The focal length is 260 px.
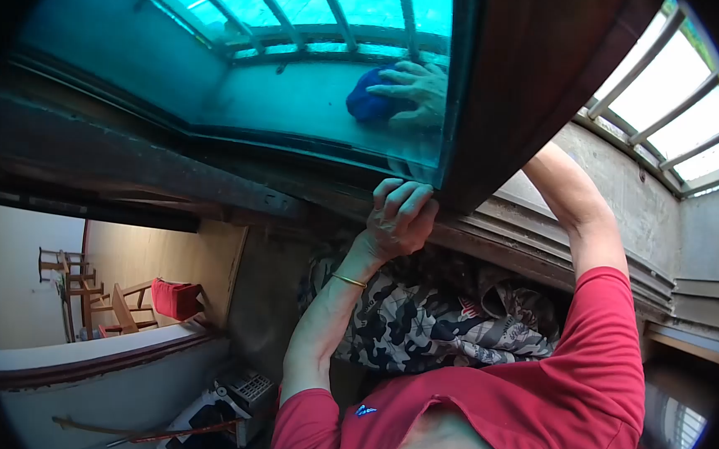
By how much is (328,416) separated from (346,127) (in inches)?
16.03

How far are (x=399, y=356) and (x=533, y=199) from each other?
0.365 metres

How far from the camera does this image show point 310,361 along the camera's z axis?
32.2cm

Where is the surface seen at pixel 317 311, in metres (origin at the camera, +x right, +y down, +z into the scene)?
(-0.060, 0.124, 0.350)

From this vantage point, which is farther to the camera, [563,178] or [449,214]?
[449,214]

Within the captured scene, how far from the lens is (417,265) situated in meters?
0.506

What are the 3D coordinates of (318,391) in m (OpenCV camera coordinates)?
(-0.052, 0.210, 0.272)

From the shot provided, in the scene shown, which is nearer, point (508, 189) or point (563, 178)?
point (563, 178)

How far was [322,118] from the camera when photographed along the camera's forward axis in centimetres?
41.5

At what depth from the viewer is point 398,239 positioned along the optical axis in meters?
0.318

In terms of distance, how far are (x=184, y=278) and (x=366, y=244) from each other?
1.873m

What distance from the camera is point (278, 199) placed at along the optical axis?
345 millimetres

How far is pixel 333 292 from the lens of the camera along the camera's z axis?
363 mm

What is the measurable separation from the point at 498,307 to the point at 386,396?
233 millimetres

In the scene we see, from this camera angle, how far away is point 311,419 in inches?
8.99

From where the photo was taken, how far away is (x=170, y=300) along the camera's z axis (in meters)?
1.261

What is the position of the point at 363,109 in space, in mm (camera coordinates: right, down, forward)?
(7, -176, 365)

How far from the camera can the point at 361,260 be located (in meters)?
0.376

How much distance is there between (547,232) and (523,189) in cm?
7.4

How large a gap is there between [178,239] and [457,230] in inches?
78.88
